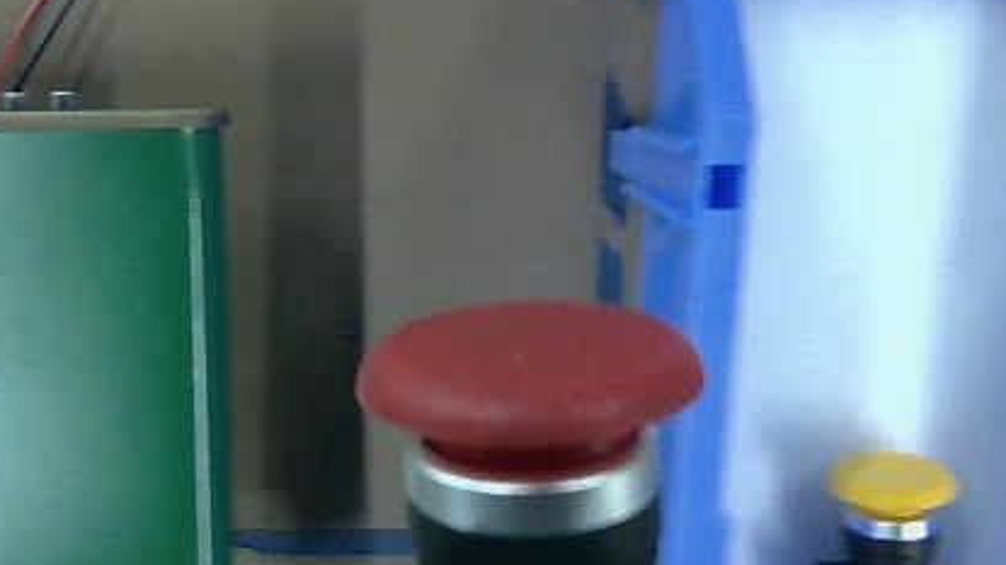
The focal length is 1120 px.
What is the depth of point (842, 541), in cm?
38.2
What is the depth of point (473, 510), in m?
0.130
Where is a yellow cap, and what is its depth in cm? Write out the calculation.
Pixel: (890, 486)
Edges: (830, 486), (956, 486)
Size in pixels = 956 - 830 = 126 px
Real size ~ 3.8 cm
Depth = focal length * real size / size in pixels = 1120 * 3.8 / 126 = 33.8 cm
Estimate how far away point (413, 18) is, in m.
0.384
